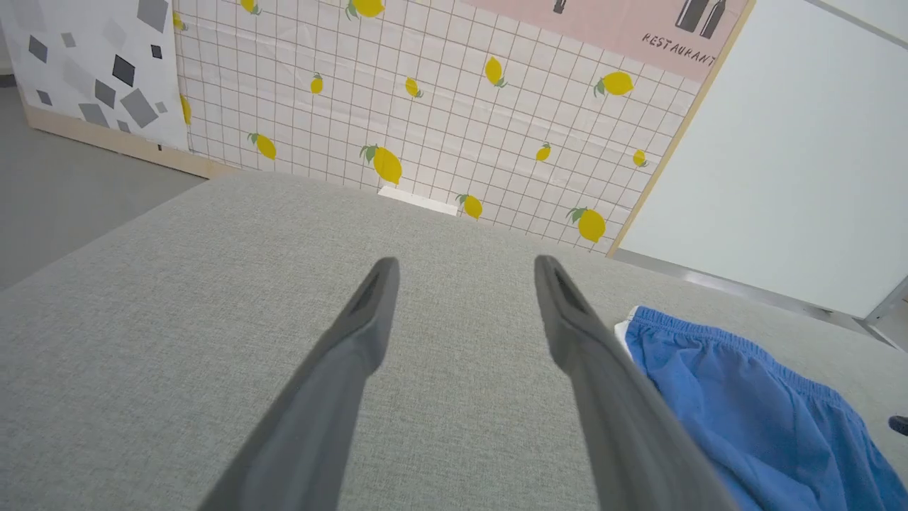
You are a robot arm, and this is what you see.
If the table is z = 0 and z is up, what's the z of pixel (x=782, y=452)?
Its height is 0.9 inches.
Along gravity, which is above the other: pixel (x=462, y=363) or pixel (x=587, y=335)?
Pixel (x=587, y=335) is higher.
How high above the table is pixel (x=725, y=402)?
It's 0.7 inches up.
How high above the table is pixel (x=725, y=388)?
Its height is 0.8 inches.
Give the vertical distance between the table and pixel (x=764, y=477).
Its height is 1.0 inches.
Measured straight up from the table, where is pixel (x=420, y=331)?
Its height is 0.0 inches.
